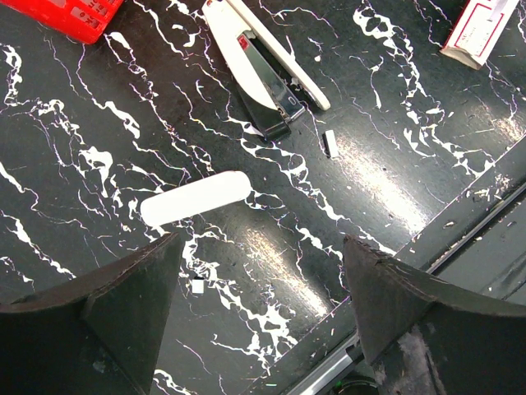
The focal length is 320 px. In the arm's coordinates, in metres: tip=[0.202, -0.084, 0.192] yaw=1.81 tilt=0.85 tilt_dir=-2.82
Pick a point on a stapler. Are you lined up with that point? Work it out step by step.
Stapler: at (273, 106)
Spot straight below the gripper: (279, 216)
Error right in the picture ≈ -0.005 m
Error up in the picture ≈ 0.104 m
Picture right, in the arm's axes = (cos(yaw), sin(yaw)) = (cos(1.81), sin(1.81)) = (-0.237, 0.972)
Picture up, in the arm's axes = (-sin(yaw), cos(yaw)) = (-0.972, -0.237)
Move = error right · picture right + error up · picture up = -0.005 · (-0.237, 0.972) + 0.104 · (-0.972, -0.237) = (-0.100, -0.030) m
Target = tip + move = (0.202, -0.084) + (-0.100, -0.030) = (0.102, -0.114) m
Distance to move = √((-0.100)² + (-0.030)²) = 0.104 m
Lined up (within 0.02 m)? 0.104 ≥ 0.02, so no
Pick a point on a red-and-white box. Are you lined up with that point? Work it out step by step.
Red-and-white box: at (482, 20)
Spot straight below the gripper: (279, 216)
Error right in the picture ≈ 0.187 m
Error up in the picture ≈ 0.185 m
Picture right, in the arm's axes = (cos(yaw), sin(yaw)) = (cos(1.81), sin(1.81)) = (-0.237, 0.972)
Picture up, in the arm's axes = (-sin(yaw), cos(yaw)) = (-0.972, -0.237)
Move = error right · picture right + error up · picture up = 0.187 · (-0.237, 0.972) + 0.185 · (-0.972, -0.237) = (-0.224, 0.138) m
Target = tip + move = (0.202, -0.084) + (-0.224, 0.138) = (-0.022, 0.054) m
Distance to move = √((-0.224)² + 0.138²) = 0.263 m
Lined up (within 0.02 m)? 0.263 ≥ 0.02, so no
